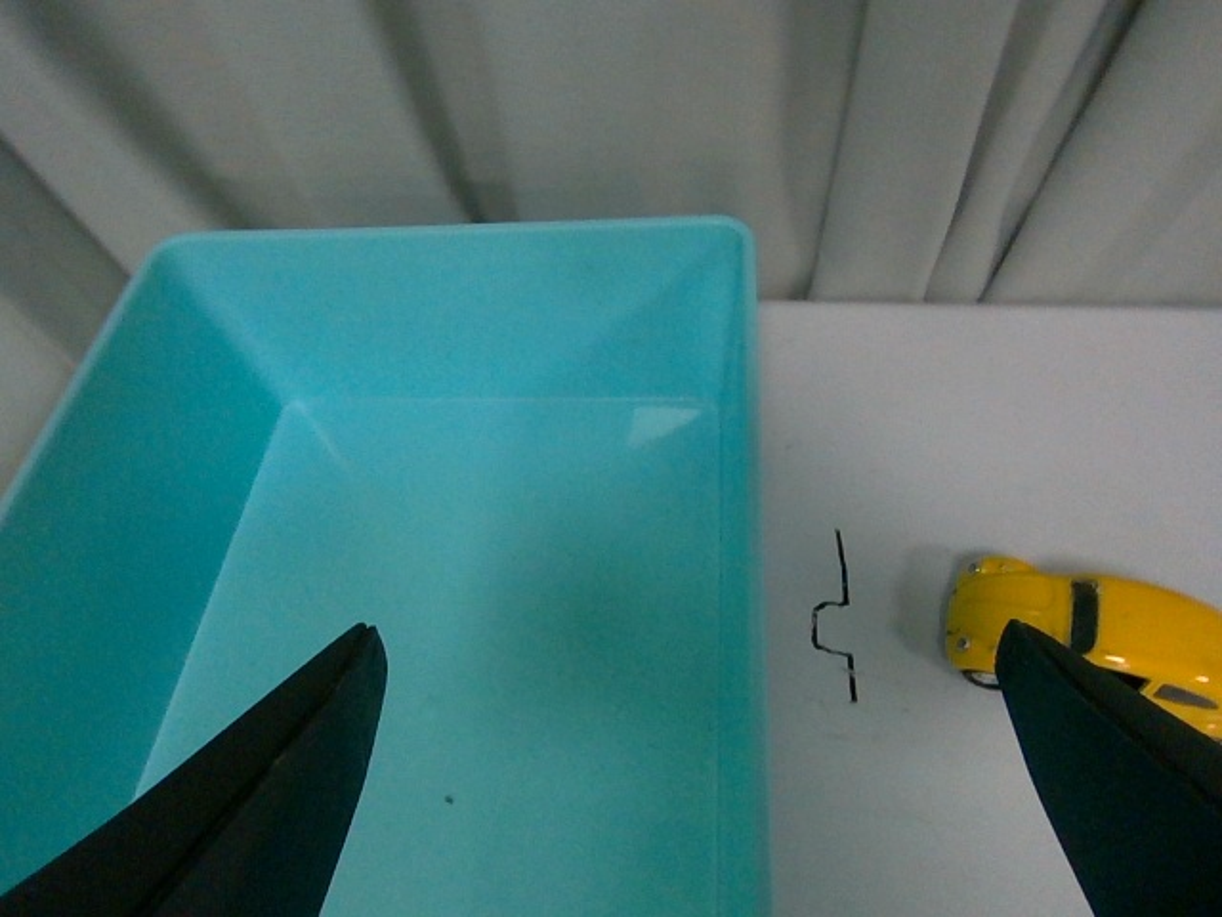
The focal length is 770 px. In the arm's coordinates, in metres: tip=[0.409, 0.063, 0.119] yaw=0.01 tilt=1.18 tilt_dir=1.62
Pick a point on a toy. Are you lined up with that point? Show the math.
Toy: at (1089, 619)
Where the gripper would land, going straight down: (677, 883)
Offset right in the picture ≈ 0.144 m
Offset up in the picture ≈ 0.072 m
Picture right, in the arm's axes = (cos(yaw), sin(yaw)) = (cos(0.01), sin(0.01)) = (1.000, 0.010)
Picture up, in the arm's axes = (-sin(yaw), cos(yaw)) = (-0.010, 1.000)
Move = offset right × picture right + offset up × picture up = 0.144 × (1.000, 0.010) + 0.072 × (-0.010, 1.000) = (0.143, 0.073) m
Target = tip + move = (0.409, 0.063) + (0.143, 0.073) = (0.552, 0.136) m
Length of the move = √(0.143² + 0.073²) = 0.161 m
Lined up (within 0.02 m)? 0.161 ≥ 0.02, so no
